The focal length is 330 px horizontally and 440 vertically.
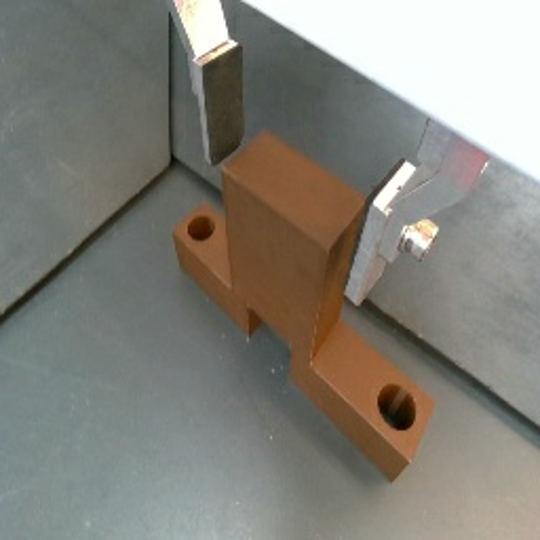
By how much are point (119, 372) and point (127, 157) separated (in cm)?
14.2

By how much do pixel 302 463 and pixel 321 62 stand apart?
206mm

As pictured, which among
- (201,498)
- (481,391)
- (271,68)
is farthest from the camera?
(271,68)

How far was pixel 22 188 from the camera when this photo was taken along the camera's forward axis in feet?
0.771

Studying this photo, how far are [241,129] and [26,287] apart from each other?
18.6 centimetres

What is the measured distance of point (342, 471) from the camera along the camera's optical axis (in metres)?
0.184

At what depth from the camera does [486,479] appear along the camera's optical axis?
0.181m

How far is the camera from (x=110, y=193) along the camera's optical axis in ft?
0.894

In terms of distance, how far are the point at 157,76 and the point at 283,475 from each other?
0.882ft

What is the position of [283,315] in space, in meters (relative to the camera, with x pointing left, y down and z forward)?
(-0.011, 0.017, 0.175)

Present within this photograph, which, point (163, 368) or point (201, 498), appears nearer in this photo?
point (201, 498)

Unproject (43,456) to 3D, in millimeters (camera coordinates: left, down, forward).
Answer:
(127, 79, 188)

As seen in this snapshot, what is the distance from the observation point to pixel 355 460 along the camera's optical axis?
186 millimetres

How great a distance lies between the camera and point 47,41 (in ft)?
0.808

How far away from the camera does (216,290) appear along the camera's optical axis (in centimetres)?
22.5

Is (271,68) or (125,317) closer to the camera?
(125,317)

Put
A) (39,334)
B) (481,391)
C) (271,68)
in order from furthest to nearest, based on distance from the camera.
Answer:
(271,68), (39,334), (481,391)

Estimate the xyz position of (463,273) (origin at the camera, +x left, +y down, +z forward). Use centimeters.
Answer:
(-12.3, 0.0, 20.3)

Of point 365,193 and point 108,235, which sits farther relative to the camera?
point 108,235

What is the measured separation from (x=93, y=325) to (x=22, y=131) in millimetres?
118

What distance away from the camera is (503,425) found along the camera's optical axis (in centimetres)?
19.5

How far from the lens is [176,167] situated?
1.021 ft

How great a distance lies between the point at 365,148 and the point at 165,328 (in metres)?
0.168
